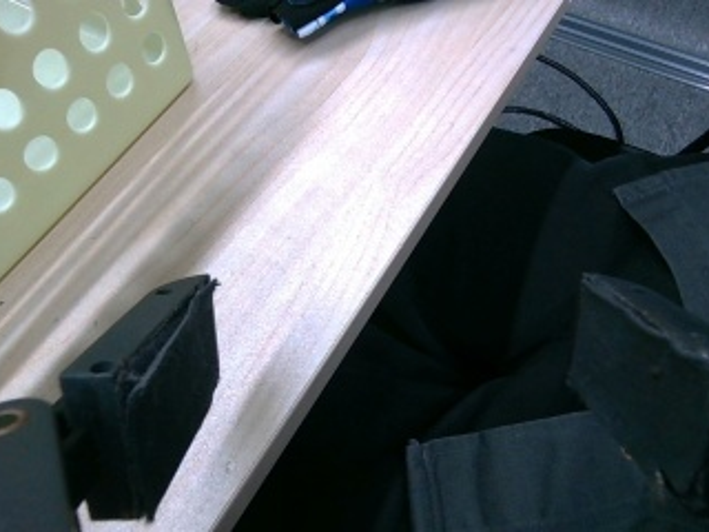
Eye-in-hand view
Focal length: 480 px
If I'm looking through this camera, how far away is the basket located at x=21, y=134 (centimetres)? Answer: 11.7 centimetres.
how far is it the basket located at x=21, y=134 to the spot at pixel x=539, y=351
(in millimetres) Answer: 223 millimetres.
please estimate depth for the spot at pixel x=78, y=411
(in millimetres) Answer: 62 millimetres.
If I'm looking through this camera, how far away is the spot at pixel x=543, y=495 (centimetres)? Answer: 18.0 centimetres.
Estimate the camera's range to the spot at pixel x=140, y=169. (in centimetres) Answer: 14.9 centimetres.
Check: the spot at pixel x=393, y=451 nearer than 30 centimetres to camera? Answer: Yes.
